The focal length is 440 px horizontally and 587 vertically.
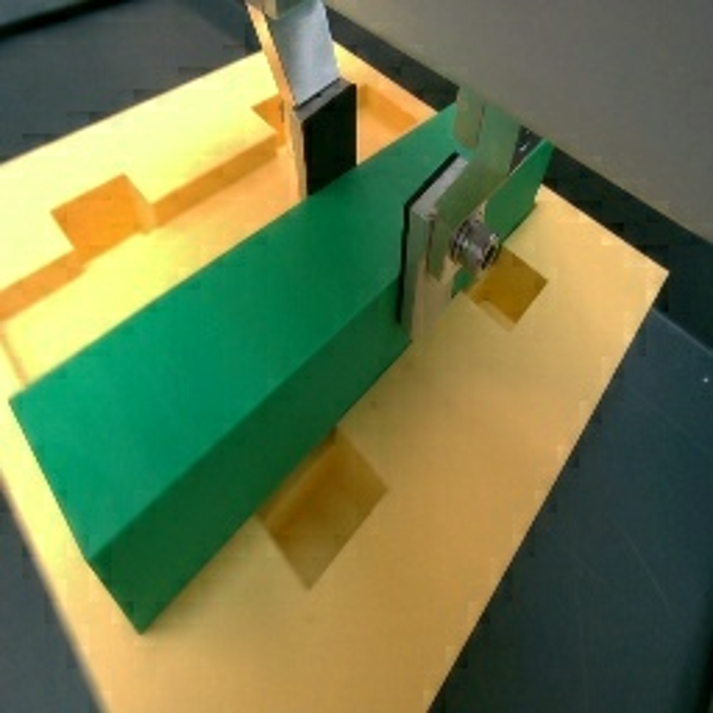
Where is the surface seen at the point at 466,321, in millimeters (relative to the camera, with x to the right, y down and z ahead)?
(45, -10, 165)

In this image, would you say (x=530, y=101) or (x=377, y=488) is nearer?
(x=530, y=101)

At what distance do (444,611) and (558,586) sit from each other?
0.086 m

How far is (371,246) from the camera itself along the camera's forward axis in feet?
0.417

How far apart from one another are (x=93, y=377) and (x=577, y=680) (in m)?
0.175

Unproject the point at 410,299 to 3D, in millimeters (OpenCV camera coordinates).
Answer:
(17, -12, 122)

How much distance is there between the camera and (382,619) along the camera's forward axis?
0.363 feet

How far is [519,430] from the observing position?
143mm

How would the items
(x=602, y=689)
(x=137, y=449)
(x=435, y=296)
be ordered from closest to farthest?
1. (x=137, y=449)
2. (x=435, y=296)
3. (x=602, y=689)

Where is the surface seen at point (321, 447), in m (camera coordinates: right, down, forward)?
(-0.009, 0.023, 0.145)

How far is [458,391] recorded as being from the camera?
148 millimetres

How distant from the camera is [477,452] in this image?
137 mm

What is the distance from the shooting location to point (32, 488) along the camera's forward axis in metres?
0.120

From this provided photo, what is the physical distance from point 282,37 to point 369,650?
0.414 ft

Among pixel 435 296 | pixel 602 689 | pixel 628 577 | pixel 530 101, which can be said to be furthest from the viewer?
pixel 628 577

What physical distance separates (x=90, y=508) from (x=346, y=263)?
0.076 meters

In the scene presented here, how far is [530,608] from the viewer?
168 millimetres

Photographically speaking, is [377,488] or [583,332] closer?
[377,488]

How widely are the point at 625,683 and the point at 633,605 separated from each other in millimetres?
24

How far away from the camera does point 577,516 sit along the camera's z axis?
0.618 feet

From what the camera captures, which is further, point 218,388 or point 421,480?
point 421,480

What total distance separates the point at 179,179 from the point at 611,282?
19.1cm

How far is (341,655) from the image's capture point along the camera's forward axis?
0.347 feet
